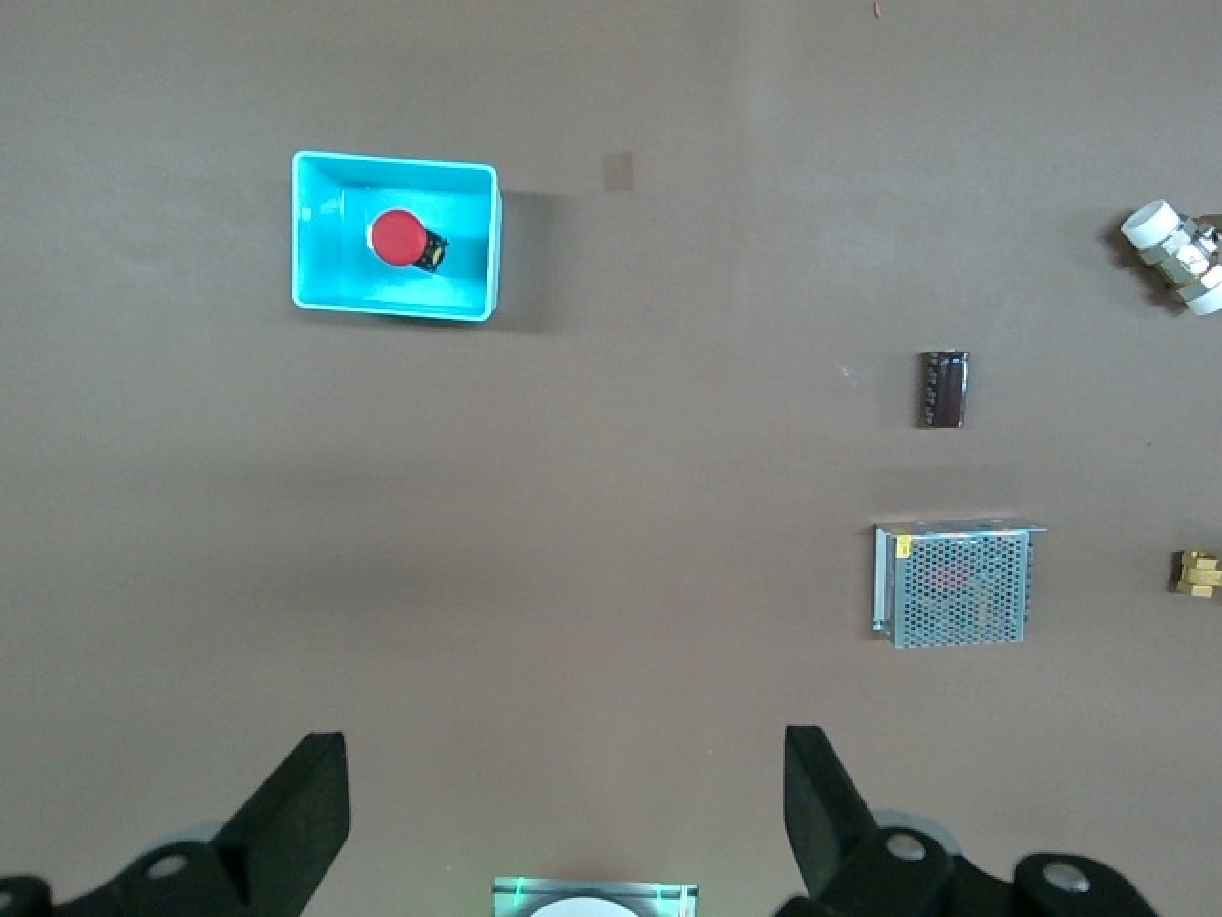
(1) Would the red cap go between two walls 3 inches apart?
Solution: Yes
